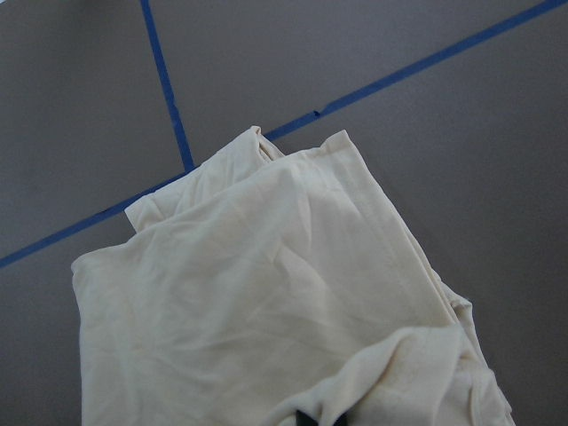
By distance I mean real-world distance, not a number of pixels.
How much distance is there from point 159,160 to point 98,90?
0.441 ft

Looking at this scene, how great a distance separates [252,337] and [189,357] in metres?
0.050

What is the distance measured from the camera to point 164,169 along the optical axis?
1.273 ft

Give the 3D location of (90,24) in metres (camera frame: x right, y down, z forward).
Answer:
(-0.238, -0.229, 0.500)

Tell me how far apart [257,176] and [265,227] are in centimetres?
4.9

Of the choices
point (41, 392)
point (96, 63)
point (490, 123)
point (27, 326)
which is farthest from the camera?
point (96, 63)

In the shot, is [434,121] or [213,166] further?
[213,166]

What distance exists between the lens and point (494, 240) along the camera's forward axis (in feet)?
0.930

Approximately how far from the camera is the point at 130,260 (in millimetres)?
355

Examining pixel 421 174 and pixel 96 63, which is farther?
pixel 96 63

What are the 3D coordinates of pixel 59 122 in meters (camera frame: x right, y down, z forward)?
(-0.250, -0.100, 0.455)

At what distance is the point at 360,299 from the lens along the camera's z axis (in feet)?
0.950

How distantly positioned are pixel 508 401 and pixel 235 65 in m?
0.357

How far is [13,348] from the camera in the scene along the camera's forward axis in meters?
0.367

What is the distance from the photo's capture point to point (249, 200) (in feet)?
1.116

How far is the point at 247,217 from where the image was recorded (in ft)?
1.087

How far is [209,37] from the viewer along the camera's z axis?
16.98 inches

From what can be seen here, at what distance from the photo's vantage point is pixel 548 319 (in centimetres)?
25.8

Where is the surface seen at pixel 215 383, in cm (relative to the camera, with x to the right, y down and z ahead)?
(-5.0, 12.3, 29.2)

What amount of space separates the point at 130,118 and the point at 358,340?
31.4 cm

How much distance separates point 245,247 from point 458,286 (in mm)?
156

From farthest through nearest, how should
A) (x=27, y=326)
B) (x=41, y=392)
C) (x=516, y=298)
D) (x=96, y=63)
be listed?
(x=96, y=63)
(x=27, y=326)
(x=41, y=392)
(x=516, y=298)

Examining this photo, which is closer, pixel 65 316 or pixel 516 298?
pixel 516 298
